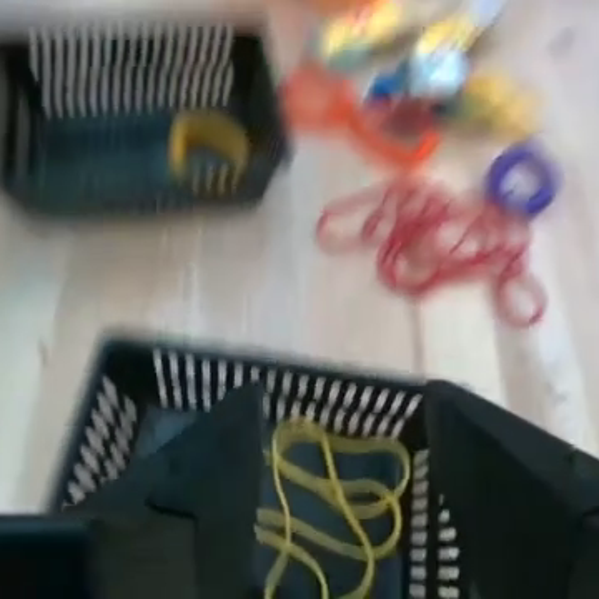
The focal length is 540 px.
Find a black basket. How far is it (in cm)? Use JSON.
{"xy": [87, 84], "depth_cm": 32.4}
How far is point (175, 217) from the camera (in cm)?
31.2
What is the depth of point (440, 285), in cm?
30.9
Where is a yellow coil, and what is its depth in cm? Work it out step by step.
Location: (343, 493)
Edge pixels: (279, 508), (401, 525)
Size in the image = √((401 − 279)² + (525 − 508)²) = 123 px
Physical size ≈ 5.6 cm
Depth = focal length × physical size ÷ size in the image = 540 × 5.6 ÷ 123 = 24.6 cm
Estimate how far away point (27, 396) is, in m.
0.26
